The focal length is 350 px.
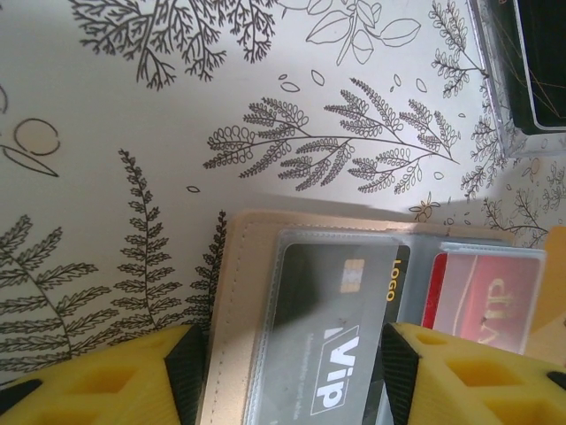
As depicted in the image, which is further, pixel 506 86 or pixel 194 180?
pixel 506 86

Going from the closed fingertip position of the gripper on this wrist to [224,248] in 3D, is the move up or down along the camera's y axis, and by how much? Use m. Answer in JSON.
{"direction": "up", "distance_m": 0.025}

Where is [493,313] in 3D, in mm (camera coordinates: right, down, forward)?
(87, 43, 144)

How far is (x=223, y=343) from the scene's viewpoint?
92mm

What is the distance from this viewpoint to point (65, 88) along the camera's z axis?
6.9cm

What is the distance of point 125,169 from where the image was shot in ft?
0.256

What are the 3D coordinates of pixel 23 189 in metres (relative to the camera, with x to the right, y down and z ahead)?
(-0.053, -0.005, 0.068)

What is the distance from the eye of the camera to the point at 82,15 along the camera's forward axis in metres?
0.069

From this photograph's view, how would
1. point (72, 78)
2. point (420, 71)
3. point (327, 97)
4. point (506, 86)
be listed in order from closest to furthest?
point (72, 78) → point (327, 97) → point (420, 71) → point (506, 86)

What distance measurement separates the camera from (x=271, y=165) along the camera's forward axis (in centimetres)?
9.8

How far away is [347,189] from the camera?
0.378 ft

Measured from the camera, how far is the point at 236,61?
0.087 m

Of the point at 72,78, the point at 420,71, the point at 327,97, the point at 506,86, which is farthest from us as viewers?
the point at 506,86

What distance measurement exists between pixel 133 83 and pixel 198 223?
0.036 meters

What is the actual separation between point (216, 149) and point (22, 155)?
4.1 cm

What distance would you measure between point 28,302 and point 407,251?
11.1 centimetres

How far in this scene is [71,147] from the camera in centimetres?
7.2

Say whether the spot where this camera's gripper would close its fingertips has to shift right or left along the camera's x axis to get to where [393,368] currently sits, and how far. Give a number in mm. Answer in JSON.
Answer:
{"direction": "right", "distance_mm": 24}

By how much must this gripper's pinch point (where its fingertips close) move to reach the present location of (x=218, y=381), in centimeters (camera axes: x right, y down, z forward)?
(-2.0, 1.2, 0.0)

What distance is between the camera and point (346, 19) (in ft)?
0.339

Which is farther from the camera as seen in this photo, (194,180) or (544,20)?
(544,20)

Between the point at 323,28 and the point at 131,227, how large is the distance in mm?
76

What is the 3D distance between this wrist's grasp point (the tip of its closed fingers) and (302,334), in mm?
11

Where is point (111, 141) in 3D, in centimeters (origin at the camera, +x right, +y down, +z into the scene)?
(-3.8, -1.6, 7.5)

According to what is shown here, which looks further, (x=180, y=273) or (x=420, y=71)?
(x=420, y=71)

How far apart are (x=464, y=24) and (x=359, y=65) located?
0.195ft
